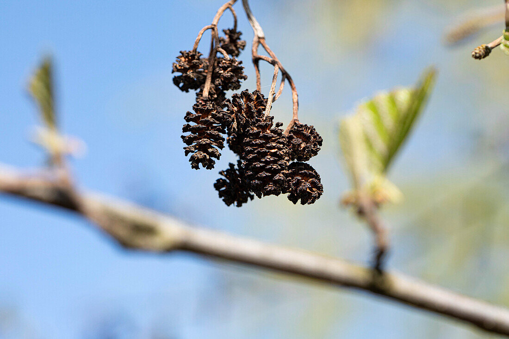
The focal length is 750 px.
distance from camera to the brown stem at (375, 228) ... 17.2 centimetres.
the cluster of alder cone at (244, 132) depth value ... 14.7 centimetres.
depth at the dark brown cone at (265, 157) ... 14.2 centimetres.
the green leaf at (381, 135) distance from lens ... 18.5 centimetres.
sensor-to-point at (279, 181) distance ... 14.3 centimetres.
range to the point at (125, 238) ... 14.0 centimetres.
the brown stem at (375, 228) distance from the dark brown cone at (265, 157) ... 4.3 centimetres.
